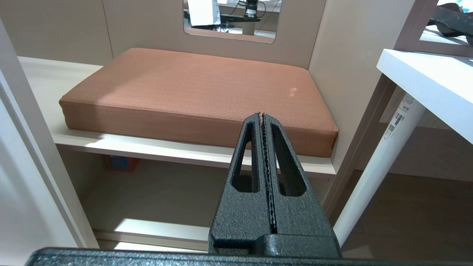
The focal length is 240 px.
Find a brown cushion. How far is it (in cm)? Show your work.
Pixel: (170, 95)
Opposite edges: (78, 85), (329, 114)
Apparent size = √((329 − 78)² + (114 − 85)²) = 253 px
Physical size ≈ 64.5 cm
Distance = focal length × physical size ÷ apparent size = 240 × 64.5 ÷ 253 = 61.2 cm
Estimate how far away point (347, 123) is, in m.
0.526
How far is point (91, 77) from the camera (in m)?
0.626
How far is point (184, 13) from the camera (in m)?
0.820
